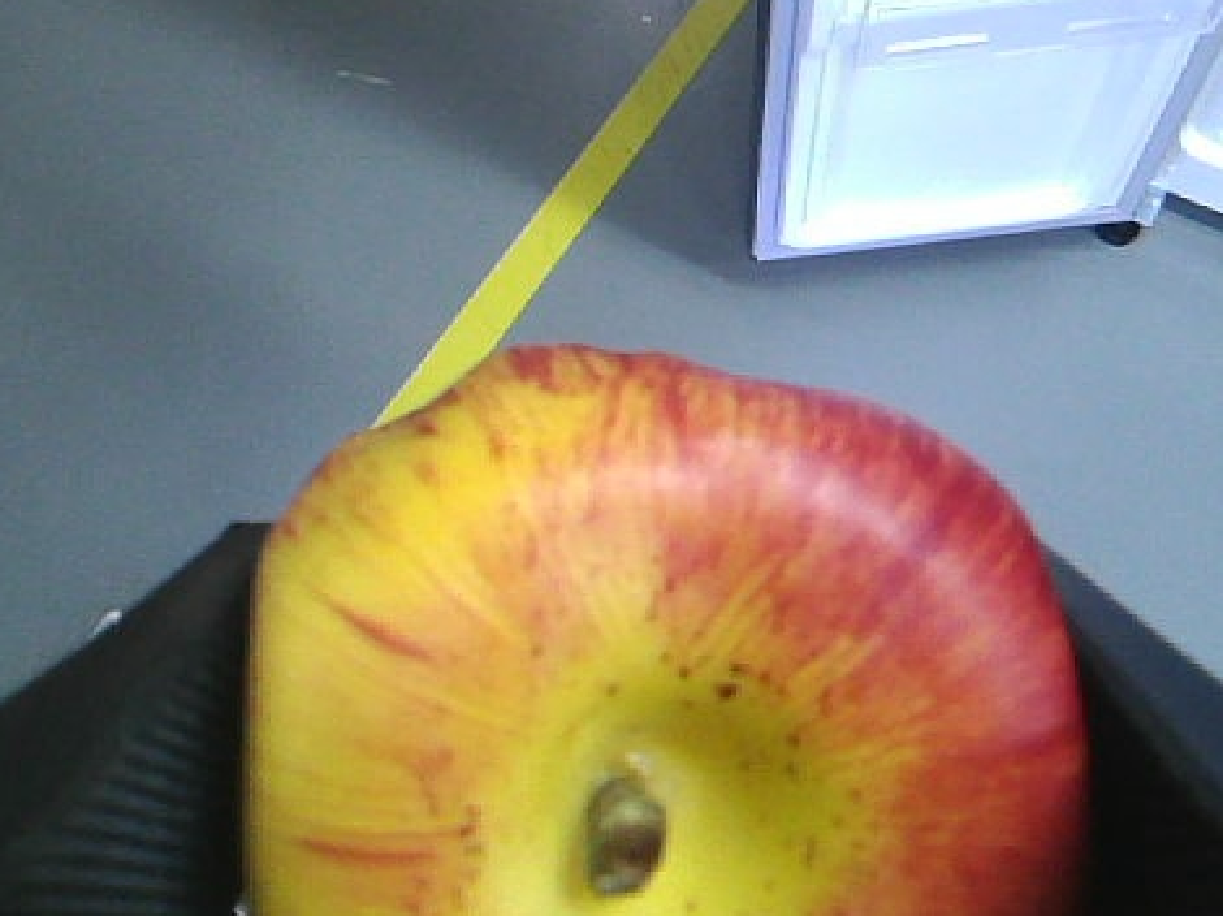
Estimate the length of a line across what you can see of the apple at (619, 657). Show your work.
True size: about 6.0 cm
Edge pixels: (251, 657), (1070, 657)
Apparent size = 1070 - 251 = 819 px
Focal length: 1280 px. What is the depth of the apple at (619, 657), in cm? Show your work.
Distance = focal length * true size / apparent size = 1280 * 6.0 / 819 = 9.4 cm
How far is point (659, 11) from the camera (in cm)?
155.4
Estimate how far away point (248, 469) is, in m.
1.254
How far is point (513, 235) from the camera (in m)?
1.389
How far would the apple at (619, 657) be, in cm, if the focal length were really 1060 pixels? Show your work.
Distance = focal length * true size / apparent size = 1060 * 6.0 / 819 = 7.8 cm
